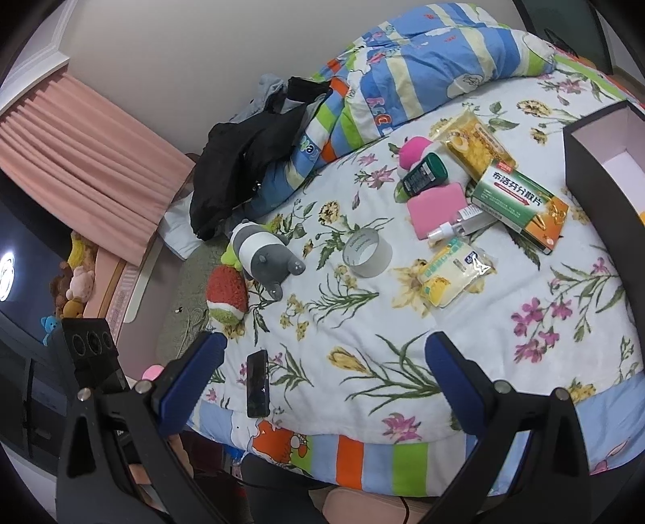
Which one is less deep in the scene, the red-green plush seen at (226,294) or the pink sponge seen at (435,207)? the pink sponge
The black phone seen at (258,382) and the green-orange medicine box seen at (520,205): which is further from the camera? the black phone
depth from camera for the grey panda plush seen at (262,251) about 58.9 cm
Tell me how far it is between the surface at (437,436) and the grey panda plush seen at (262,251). about 52.4 cm
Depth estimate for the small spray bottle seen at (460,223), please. about 32.6 cm
